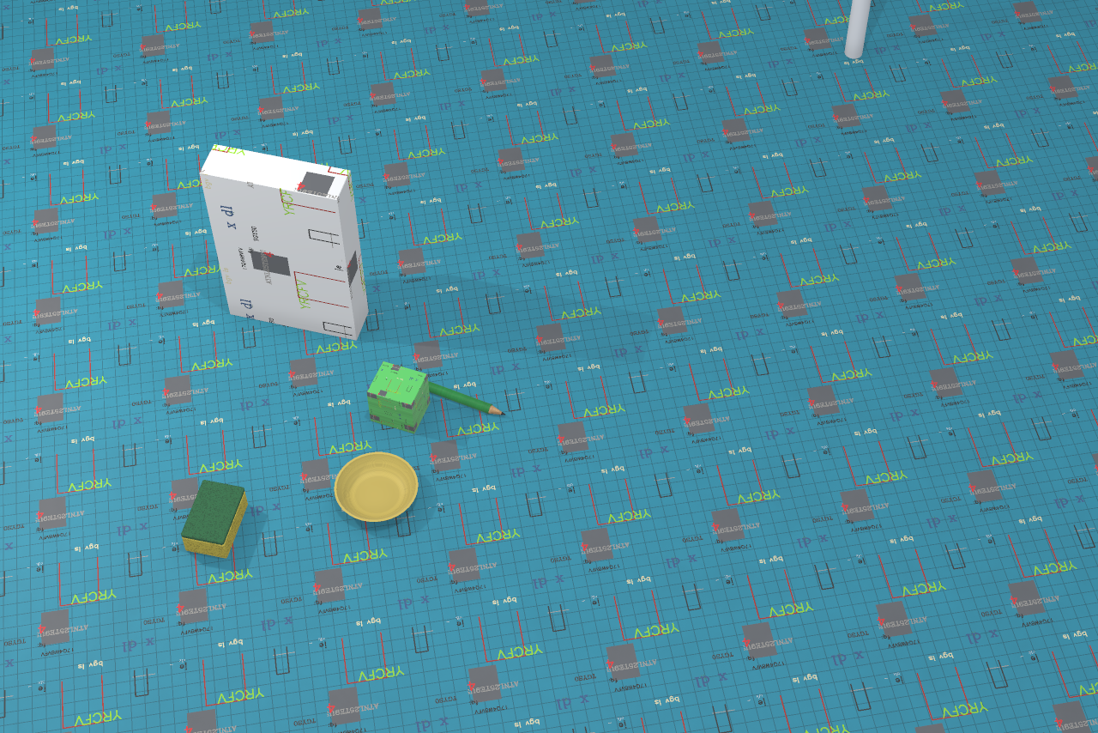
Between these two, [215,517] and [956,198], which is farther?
[956,198]

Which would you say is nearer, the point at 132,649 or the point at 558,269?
the point at 132,649

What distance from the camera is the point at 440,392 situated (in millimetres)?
2658

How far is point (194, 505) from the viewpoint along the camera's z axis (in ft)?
8.251

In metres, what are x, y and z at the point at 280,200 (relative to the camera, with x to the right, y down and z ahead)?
(-0.349, -0.216, 2.527)

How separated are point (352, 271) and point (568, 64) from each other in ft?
2.059

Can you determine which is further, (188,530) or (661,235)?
(661,235)

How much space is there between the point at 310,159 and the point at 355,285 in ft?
1.172

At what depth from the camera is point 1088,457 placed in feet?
8.525

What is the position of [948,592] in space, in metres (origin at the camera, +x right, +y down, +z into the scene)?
(0.509, 0.288, 2.473)

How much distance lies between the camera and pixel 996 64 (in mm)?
3056

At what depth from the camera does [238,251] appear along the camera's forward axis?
263.6 centimetres

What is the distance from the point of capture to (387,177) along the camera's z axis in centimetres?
291.9

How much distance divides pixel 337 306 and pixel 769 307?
61.1 cm

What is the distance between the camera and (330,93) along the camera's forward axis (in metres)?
3.028

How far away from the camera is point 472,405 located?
264.6 centimetres

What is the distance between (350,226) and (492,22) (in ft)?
2.223
